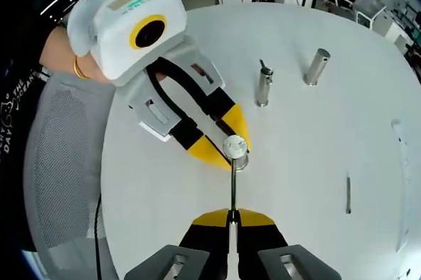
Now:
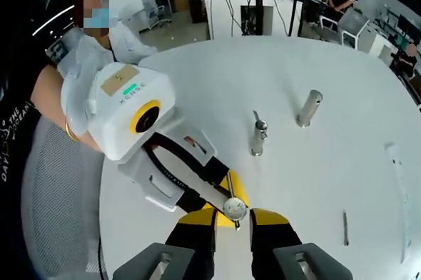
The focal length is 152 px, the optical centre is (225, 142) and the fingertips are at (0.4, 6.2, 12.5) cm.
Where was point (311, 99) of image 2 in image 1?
[319, 57]
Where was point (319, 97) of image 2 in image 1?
[326, 55]
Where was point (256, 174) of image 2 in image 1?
[260, 124]
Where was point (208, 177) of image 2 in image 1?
[210, 110]
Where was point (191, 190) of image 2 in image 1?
[189, 119]
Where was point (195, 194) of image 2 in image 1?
[193, 124]
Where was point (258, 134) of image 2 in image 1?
[264, 80]
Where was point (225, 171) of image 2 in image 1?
[229, 105]
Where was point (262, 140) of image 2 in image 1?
[268, 85]
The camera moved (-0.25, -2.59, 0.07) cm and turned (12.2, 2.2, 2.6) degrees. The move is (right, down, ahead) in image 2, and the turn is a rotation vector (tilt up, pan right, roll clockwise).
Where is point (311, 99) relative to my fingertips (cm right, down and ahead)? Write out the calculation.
Same point in image 1: (319, 57)
Lens distortion: too large to triangulate
Estimated depth ≈ 17.3 cm
Right of the camera ≈ 11.5 cm
Down from the camera ≈ -5.7 cm
Offset = (right, down, depth) - fingertips = (11.5, -5.7, 17.3) - (0.4, 6.2, 12.5) = (11.1, -11.9, 4.8) cm
Between the fingers? no
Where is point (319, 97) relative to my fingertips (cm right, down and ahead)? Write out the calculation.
Same point in image 1: (326, 55)
Lens distortion: too large to triangulate
Estimated depth ≈ 16.6 cm
Right of the camera ≈ 12.4 cm
Down from the camera ≈ -6.0 cm
Offset = (right, down, depth) - fingertips = (12.4, -6.0, 16.6) - (0.4, 6.2, 12.5) = (12.0, -12.2, 4.1) cm
Between the fingers? no
